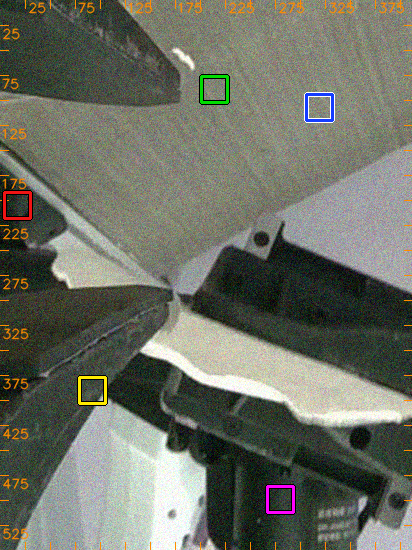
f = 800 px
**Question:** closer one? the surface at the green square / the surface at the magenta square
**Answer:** the surface at the magenta square

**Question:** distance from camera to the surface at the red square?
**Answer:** 648 millimetres

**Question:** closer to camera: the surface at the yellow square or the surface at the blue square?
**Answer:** the surface at the yellow square

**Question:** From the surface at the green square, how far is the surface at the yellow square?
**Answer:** 567 millimetres

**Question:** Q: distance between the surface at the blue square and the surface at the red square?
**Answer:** 280 millimetres

